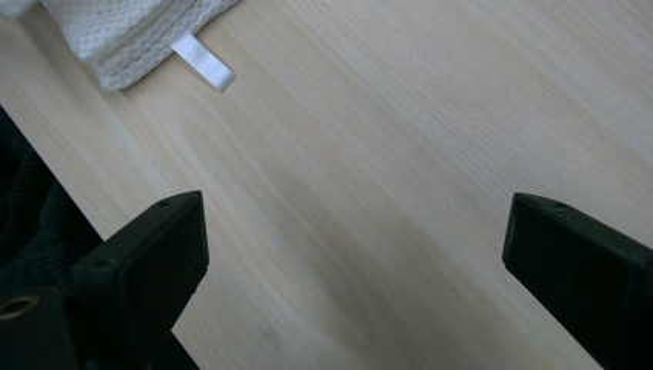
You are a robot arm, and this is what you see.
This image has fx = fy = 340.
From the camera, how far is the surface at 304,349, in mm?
Approximately 139 mm
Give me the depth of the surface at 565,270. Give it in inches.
Approximately 2.9 in
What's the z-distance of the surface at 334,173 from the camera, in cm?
Approximately 14.5 cm
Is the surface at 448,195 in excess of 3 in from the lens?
Yes
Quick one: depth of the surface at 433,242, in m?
Approximately 0.137 m
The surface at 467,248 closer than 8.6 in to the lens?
Yes
